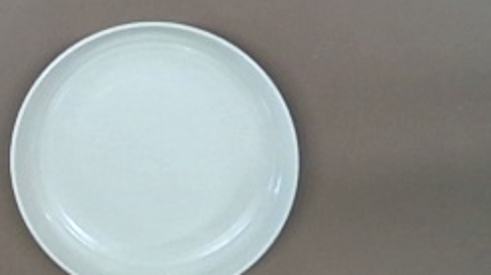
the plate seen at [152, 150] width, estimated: 198 mm
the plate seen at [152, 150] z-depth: 548 mm
